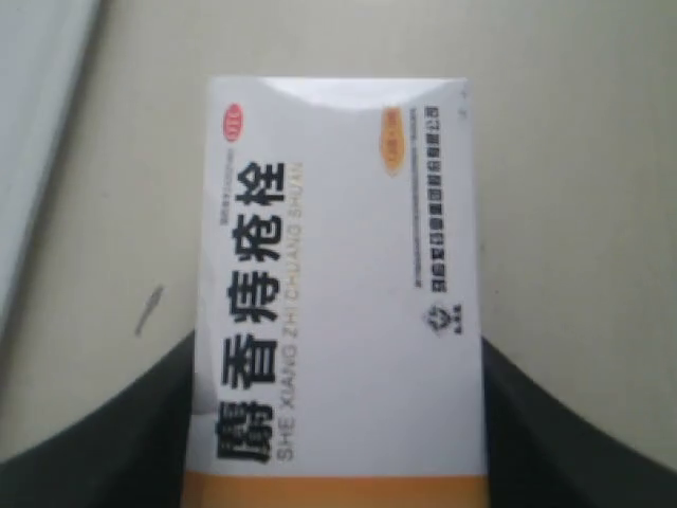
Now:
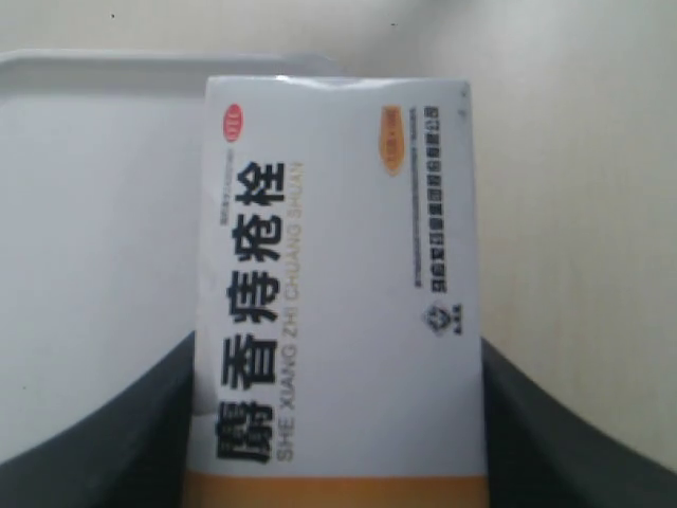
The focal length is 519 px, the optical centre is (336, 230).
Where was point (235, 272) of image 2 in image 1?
moved
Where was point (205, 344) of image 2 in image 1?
moved
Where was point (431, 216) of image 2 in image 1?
moved
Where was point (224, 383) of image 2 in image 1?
moved
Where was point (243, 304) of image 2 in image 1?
moved
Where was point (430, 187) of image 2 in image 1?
moved
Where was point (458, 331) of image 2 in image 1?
moved
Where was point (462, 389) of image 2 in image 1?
moved
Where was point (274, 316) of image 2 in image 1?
moved
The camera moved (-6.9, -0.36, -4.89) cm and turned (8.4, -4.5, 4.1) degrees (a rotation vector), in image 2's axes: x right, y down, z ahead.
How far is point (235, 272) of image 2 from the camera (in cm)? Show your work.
In image 1: it moved, so can't triangulate
Depth by eye ~ 9.4 cm
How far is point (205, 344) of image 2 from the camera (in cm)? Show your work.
In image 1: it moved, so can't triangulate
Depth by eye ~ 9.2 cm
